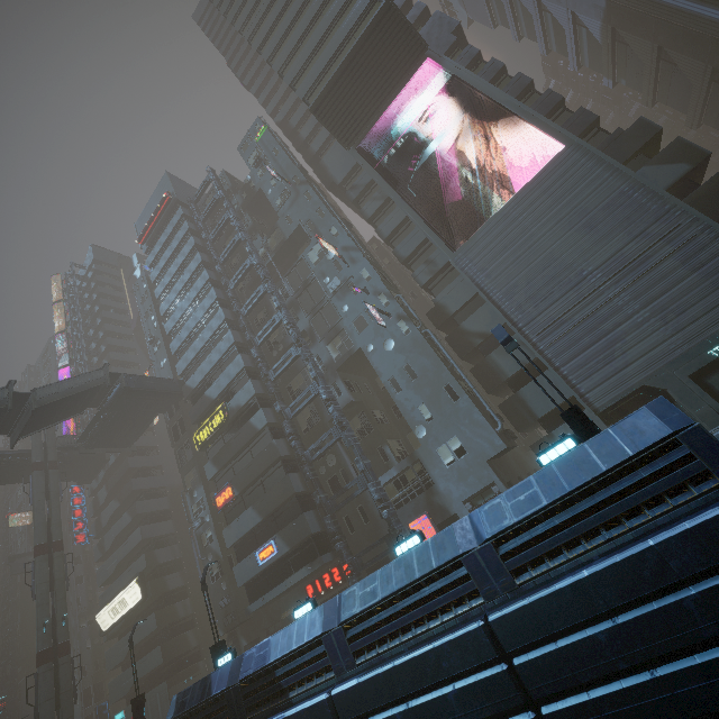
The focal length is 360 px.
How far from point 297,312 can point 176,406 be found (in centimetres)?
1864

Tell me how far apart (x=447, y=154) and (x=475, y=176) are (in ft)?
18.2

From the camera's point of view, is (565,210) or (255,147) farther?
(255,147)

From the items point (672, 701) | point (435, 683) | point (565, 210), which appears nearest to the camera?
point (672, 701)

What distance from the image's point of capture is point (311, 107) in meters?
29.3

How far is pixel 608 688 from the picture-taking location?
750 cm

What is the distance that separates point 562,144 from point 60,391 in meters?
40.7

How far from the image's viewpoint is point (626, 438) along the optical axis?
8.55 metres

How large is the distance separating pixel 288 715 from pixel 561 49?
73.1m

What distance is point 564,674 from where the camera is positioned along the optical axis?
7910 millimetres

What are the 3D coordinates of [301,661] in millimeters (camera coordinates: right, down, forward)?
(-2002, 10436, 12438)

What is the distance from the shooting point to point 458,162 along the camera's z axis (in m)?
42.4

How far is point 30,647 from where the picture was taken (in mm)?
58906

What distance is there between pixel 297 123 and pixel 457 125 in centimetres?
1758

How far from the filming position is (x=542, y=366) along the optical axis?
22.5 meters

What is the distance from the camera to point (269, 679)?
13117 millimetres

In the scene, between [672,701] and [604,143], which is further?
[604,143]

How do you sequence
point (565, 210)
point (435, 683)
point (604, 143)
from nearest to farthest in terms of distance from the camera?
point (435, 683) → point (565, 210) → point (604, 143)

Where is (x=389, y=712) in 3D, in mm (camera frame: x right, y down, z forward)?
(829, 9843, 10016)

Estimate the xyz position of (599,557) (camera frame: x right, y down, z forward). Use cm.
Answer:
(548, 453, 822)

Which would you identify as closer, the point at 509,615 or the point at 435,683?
the point at 509,615

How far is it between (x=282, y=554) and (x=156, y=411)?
22602 mm

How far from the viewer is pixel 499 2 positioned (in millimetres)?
52812
